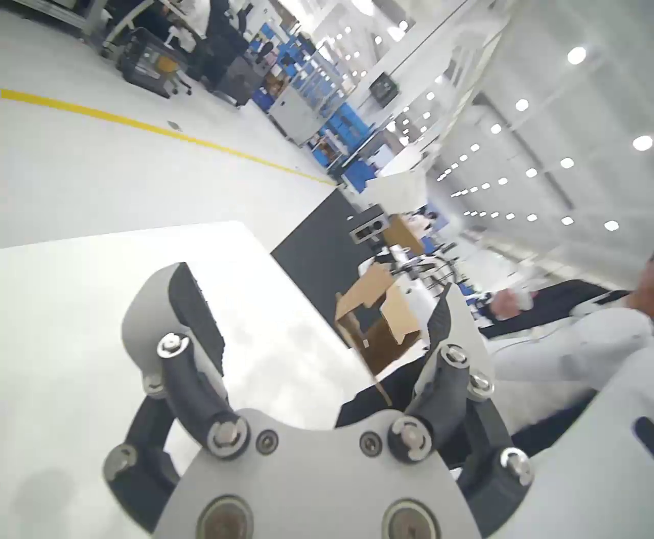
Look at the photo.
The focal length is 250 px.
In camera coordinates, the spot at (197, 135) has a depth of 238 cm.
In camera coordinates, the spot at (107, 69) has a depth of 185 cm.
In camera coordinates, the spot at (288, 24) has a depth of 531 cm.
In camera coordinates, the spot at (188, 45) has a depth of 239 cm.
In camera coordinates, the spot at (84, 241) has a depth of 39 cm.
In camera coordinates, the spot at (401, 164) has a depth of 692 cm.
